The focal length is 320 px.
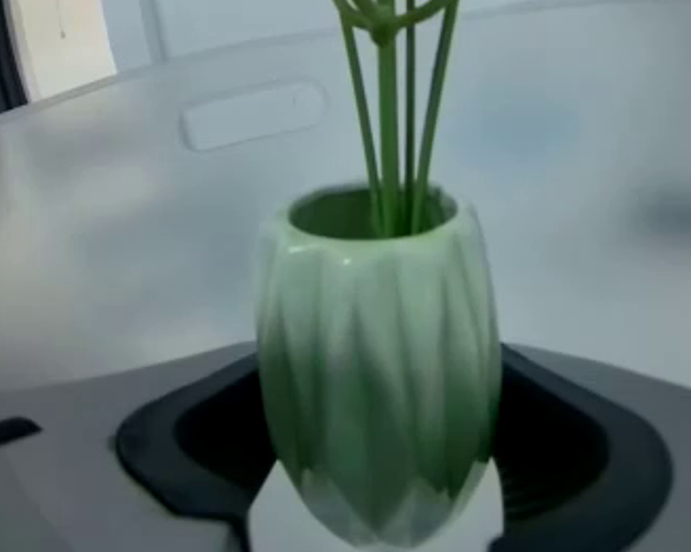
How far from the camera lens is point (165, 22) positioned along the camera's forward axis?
540mm

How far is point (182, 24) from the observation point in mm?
544

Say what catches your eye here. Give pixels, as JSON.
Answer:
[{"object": "vase", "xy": [378, 367]}]

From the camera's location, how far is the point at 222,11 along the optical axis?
52.6cm

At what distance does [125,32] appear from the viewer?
0.53m

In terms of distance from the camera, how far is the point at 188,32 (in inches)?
21.95

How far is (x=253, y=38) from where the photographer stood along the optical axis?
565mm
